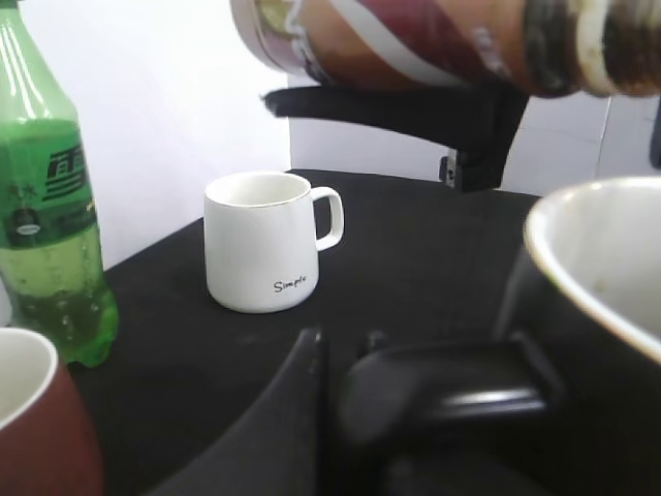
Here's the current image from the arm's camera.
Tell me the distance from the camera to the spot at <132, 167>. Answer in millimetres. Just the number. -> 475
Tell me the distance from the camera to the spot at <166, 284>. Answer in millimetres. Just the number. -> 434
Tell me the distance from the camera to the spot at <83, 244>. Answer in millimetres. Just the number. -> 310
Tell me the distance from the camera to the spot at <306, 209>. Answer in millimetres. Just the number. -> 397
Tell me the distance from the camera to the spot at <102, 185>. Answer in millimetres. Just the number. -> 446
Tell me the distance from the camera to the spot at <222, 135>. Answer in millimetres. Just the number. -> 597
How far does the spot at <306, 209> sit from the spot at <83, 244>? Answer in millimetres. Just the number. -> 159
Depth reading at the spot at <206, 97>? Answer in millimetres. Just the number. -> 559
